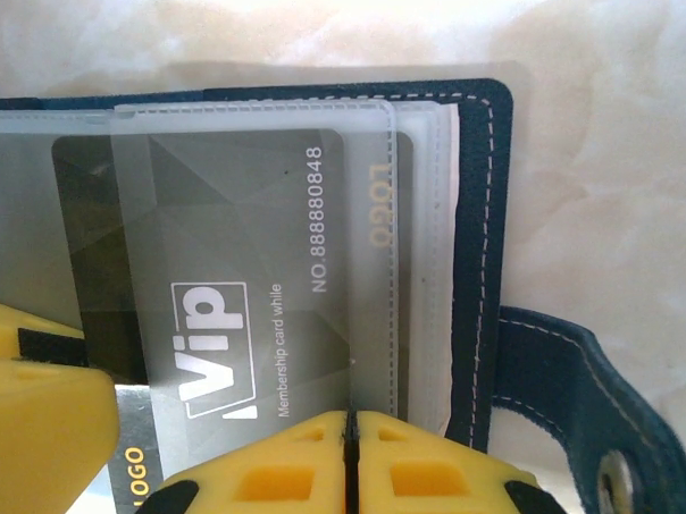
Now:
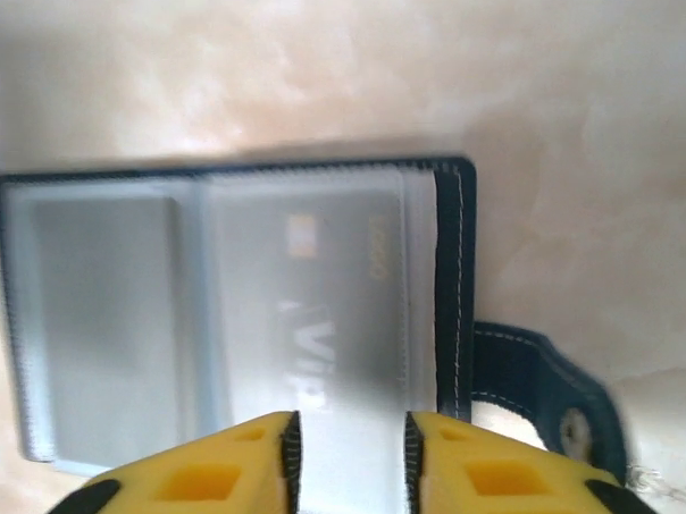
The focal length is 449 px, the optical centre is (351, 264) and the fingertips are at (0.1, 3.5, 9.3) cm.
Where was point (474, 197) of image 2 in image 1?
[508, 140]
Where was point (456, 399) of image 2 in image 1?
[473, 401]
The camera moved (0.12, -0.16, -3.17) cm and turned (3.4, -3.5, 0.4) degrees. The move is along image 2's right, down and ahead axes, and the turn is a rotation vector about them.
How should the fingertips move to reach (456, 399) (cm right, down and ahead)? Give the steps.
Same point in image 1: (473, 401)
Lens distortion: small
Corrected for the turn = (473, 401) rotated by (-3.4, 3.5, -0.4) degrees = (507, 433)
Shift in x = 507 − 456 = 51 px
Pixels from centre = 507 − 351 = 156 px
Depth = (focal length × move right − pixels from centre × move ahead) / shift = (449 × 0.12 − 156 × (-3.17)) / 51 = (53.88 − (-494.52)) / 51 = 548.4 / 51 = 10.8 cm
Right of the camera = (x − centre x) × depth / focal length = (456 − 351) × 10.8 / 449 = 2.5 cm
Down from the camera = (y − centre y) × depth / focal length = (399 − 264) × 10.8 / 449 = 3.2 cm
From the fingertips = (right, down, depth) − fingertips = (2.5, 3.2, 10.8) − (0.1, 3.5, 9.3) = (2.4, -0.3, 1.5) cm
Between the fingers? maybe
